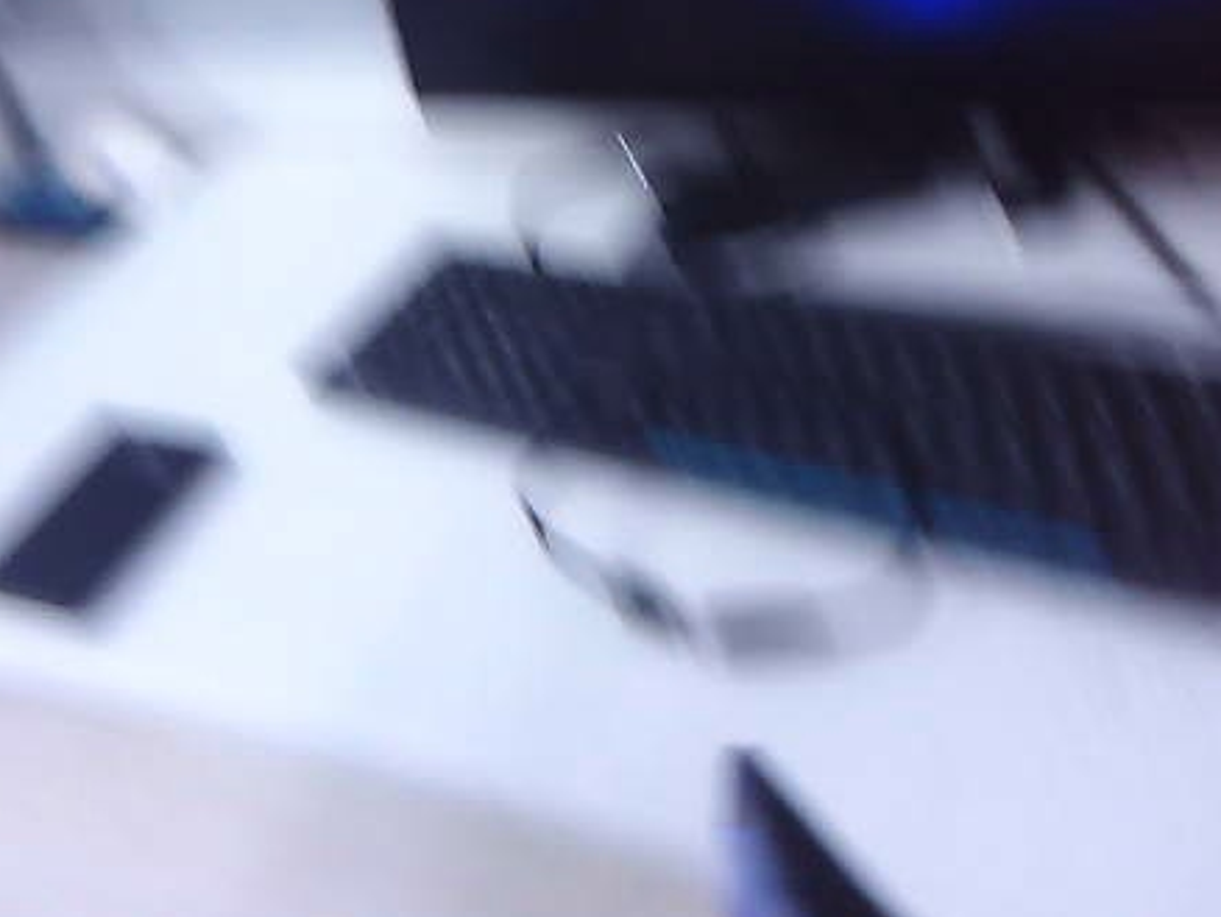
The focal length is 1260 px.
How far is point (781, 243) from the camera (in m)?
0.70
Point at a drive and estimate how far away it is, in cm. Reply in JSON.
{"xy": [96, 517], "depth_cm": 63.2}
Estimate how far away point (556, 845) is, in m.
0.50
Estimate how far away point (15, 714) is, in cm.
62.1
